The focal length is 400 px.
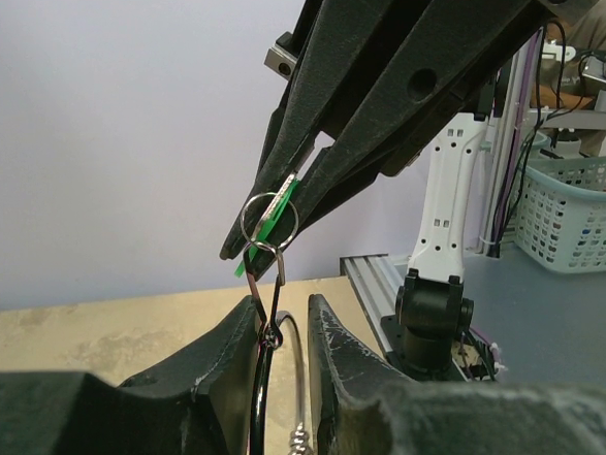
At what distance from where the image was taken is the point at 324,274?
32.58 inches

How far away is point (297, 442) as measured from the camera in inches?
17.50

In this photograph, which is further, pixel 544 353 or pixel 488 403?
pixel 544 353

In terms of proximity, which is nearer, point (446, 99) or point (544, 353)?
point (446, 99)

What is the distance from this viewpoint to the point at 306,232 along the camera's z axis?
0.781 metres

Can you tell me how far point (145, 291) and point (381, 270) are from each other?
45.6cm

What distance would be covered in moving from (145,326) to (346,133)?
0.623 meters

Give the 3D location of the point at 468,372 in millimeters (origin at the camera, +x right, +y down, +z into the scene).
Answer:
(218, 192, 520)

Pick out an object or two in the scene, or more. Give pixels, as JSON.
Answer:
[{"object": "keyring", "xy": [294, 217]}]

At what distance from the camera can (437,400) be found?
0.105 ft

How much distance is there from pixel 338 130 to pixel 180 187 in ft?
2.005

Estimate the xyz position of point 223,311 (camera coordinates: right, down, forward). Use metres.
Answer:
(-0.135, 0.142, 0.681)

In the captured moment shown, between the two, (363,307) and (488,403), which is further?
(363,307)

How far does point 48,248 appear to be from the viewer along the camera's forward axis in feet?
2.331

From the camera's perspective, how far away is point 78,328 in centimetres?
64.8

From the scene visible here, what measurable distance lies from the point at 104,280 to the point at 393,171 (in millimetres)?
715

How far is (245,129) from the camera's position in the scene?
66.9 centimetres

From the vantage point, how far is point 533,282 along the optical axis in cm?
71.3
